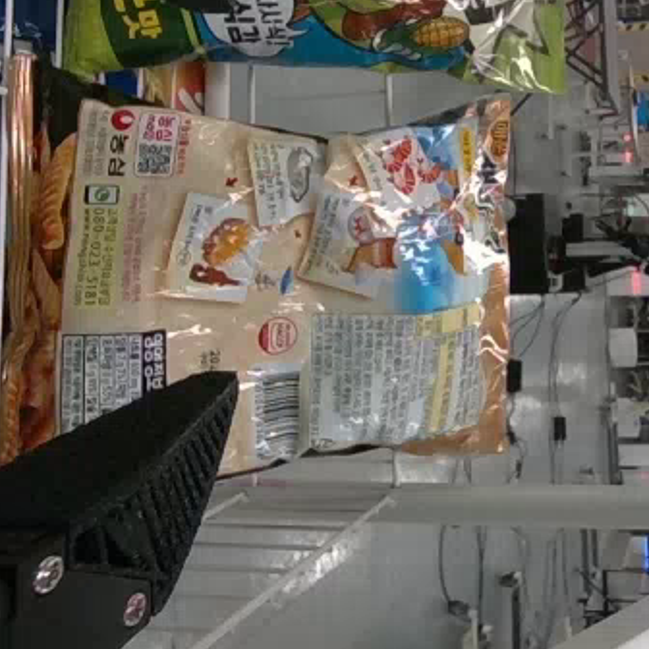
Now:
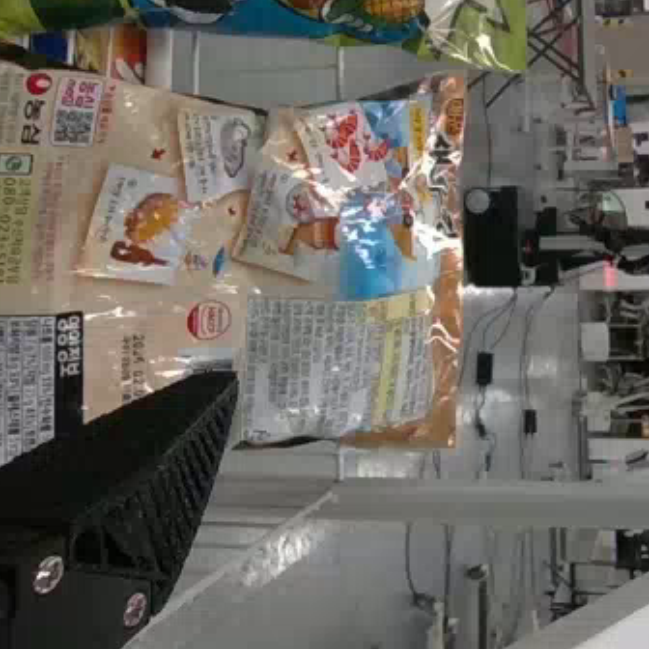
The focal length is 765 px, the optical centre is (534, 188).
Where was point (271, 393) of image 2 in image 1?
[335, 403]
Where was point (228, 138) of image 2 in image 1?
[294, 165]
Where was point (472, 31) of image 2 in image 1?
[513, 56]
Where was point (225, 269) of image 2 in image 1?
[291, 288]
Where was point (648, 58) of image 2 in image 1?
out of view
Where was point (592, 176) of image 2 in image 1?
[616, 182]
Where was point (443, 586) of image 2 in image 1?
[477, 593]
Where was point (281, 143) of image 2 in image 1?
[342, 169]
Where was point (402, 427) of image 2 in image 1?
[455, 435]
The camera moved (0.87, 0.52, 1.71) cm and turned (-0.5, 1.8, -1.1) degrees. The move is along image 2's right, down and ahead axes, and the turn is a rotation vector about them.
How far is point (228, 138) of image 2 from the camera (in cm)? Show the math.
Match in image 1: (294, 165)
Lens distortion: small
Without the rotation = (294, 165) rotated by (0.5, -1.8, 1.1) degrees = (268, 153)
Parallax in x = 268 − 228 = 40 px
Pixels from centre = 268 − 534 = -266 px
Depth = (focal length × move right − pixels from centre × move ahead) ÷ parallax = (765 × 0.87 − (-266) × 1.71) ÷ 40 = (665.55 − (-454.86)) ÷ 40 = 1120.41 ÷ 40 = 28.0 cm
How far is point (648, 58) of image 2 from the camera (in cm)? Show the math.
Match in image 1: out of view, so can't triangulate
Estimated depth ≈ 557.4 cm
